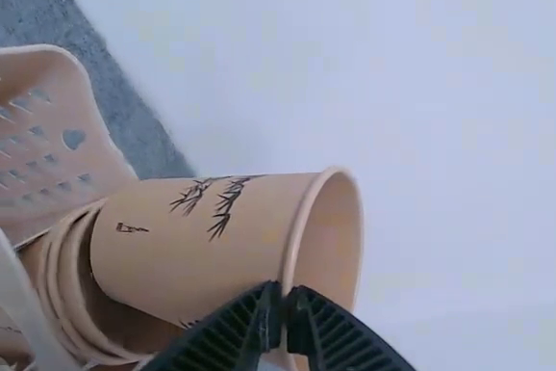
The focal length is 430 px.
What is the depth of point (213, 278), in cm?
14.4
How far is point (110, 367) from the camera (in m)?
0.195
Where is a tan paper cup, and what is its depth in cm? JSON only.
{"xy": [180, 245], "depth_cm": 15.1}
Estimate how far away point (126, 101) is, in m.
0.454
